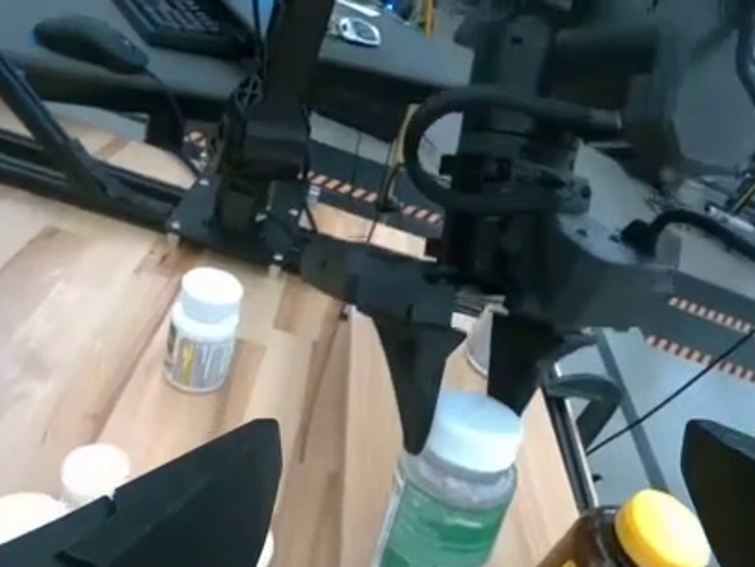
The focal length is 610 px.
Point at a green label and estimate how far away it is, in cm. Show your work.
Location: (447, 512)
Opposite edges: (384, 530), (489, 555)
Size in the image = √((489 - 384)² + (555 - 530)²) = 108 px
Actual size ≈ 5.7 cm
Distance from the camera = focal length × actual size / size in the image = 610 × 5.7 / 108 = 32.2 cm
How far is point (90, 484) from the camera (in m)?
0.330
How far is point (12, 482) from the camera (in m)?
0.382
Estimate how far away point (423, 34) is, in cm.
117.8
